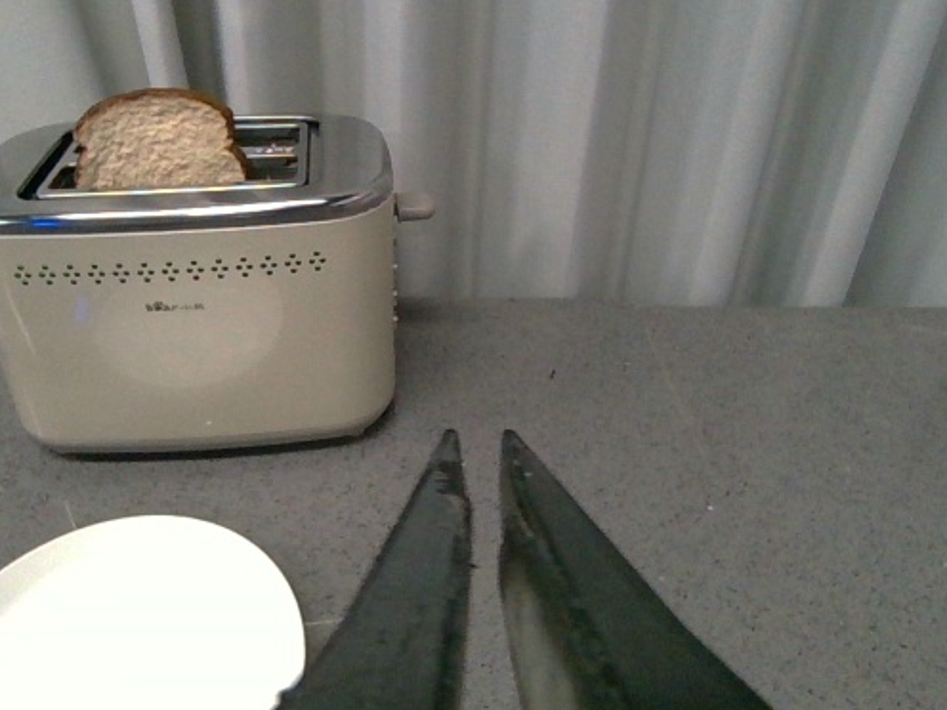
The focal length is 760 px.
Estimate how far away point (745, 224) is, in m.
0.634
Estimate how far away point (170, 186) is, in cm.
42.8
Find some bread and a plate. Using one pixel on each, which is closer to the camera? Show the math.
Bread: at (153, 136), depth ≈ 43.9 cm
Plate: at (140, 621), depth ≈ 39.4 cm
Depths: 39.4 < 43.9
Answer: plate
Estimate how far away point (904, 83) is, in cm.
56.2
